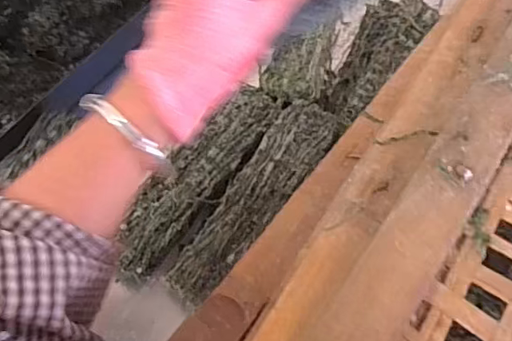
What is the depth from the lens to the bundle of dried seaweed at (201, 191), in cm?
50.7
